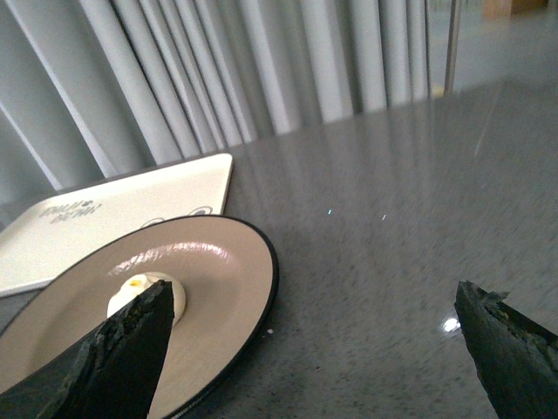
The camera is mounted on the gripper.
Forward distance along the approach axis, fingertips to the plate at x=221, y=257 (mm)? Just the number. 188
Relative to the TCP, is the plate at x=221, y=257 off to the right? Nope.
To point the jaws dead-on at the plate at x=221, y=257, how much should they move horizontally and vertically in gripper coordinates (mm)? 63 to the left, then 131 down
